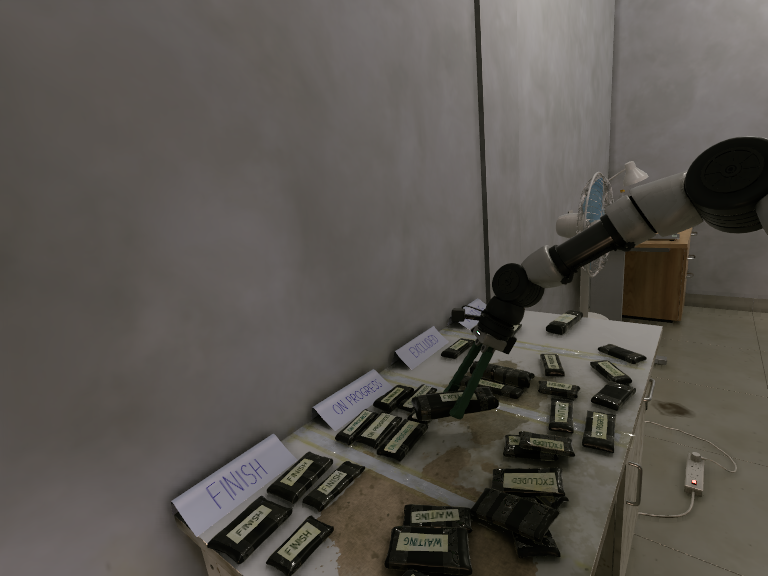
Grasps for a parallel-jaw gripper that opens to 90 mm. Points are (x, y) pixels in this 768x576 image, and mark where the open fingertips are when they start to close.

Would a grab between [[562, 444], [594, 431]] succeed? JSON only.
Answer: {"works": false, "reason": "misses"}

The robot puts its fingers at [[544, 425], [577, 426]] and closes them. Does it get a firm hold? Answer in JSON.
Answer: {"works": true}

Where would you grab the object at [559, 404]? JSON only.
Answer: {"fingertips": [[545, 415], [577, 419]]}

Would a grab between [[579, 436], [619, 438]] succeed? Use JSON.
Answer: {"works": true}

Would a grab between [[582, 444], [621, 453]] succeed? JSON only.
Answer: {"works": false, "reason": "off_balance"}

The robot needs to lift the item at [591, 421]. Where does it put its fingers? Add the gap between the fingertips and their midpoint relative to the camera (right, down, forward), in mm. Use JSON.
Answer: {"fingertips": [[579, 429], [620, 437]], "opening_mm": 70, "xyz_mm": [413, 278, 786]}

